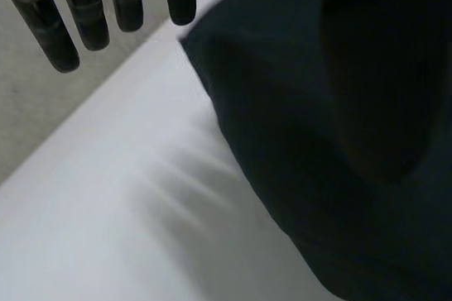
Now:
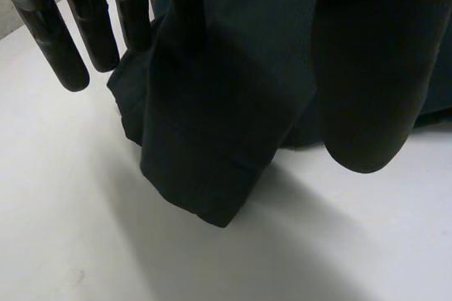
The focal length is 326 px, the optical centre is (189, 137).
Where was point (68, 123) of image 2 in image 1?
[132, 232]
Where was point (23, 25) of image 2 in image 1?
[59, 126]
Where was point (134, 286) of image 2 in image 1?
out of view
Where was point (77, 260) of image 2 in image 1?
out of view
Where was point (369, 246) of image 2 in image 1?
out of view
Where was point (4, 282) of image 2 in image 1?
out of view
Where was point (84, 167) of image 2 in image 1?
[164, 285]
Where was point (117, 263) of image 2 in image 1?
out of view
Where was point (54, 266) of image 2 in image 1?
out of view
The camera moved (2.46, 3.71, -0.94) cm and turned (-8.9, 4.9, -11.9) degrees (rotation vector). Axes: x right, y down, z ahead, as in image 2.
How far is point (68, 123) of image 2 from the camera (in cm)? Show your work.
In image 1: (132, 232)
Lens distortion: small
Without the rotation = (132, 232) rotated by (8.9, -4.9, 11.9) degrees = (92, 164)
Disparity in y = 164 - 123 = 41 px
Pixels from centre = 164 - 137 = 27 px
Depth = (focal length · move down - pixels from centre · move ahead) / disparity = (326 · 3.71 - 27 · (-0.94)) / 41 = (1209.46 - (-25.38)) / 41 = 1234.84 / 41 = 30.1 cm
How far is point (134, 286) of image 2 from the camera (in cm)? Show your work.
In image 1: out of view, so can't triangulate
Estimated depth ≈ 17.3 cm
